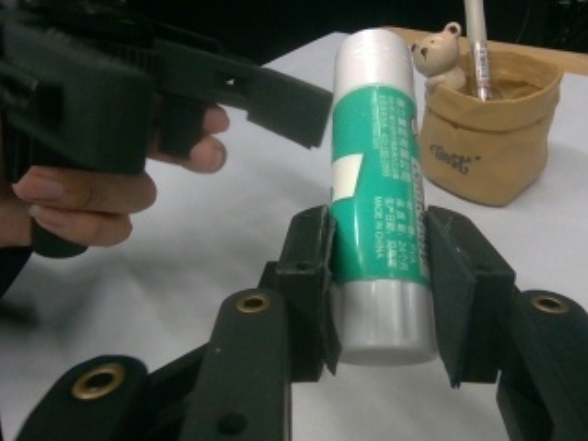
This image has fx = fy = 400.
To pick up the glue stick, how wide is it across? -> About 0.019m.
Pick the farther one: the tan paper pot or the glue stick. -> The tan paper pot lies farther out.
